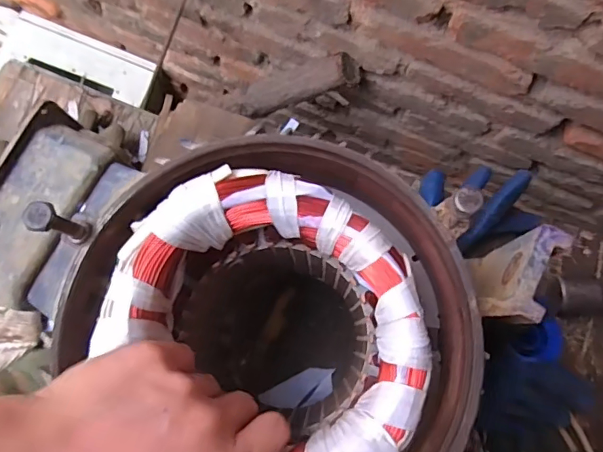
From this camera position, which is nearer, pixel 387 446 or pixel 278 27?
pixel 387 446

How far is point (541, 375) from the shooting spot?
1.391 ft

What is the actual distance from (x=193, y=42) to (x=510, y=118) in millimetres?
560

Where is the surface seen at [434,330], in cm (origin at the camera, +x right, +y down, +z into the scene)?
(8.6, 6.7, 31.1)

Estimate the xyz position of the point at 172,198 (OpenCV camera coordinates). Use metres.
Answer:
(-0.071, -0.015, 0.273)

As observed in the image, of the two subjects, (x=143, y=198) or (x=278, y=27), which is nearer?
(x=143, y=198)

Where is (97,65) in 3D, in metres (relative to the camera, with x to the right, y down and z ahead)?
(-0.419, -0.331, 1.026)

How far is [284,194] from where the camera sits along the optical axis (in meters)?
0.268

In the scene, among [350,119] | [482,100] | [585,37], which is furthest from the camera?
[350,119]

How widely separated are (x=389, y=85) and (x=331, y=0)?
0.170 metres

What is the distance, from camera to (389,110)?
0.831m

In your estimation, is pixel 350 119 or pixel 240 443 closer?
pixel 240 443

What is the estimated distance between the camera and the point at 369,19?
0.640 meters

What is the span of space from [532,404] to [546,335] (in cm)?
6.9

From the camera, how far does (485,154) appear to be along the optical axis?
824mm

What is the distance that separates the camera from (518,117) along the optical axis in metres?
0.709

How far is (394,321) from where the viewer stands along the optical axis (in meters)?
0.256

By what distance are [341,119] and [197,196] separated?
714 millimetres

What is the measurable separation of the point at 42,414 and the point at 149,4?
781mm

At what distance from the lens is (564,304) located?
479 millimetres

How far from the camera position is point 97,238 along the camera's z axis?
27.4cm

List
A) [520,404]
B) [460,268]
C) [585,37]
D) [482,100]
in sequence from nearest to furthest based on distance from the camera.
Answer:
[460,268], [520,404], [585,37], [482,100]

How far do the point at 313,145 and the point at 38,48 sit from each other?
3.181ft
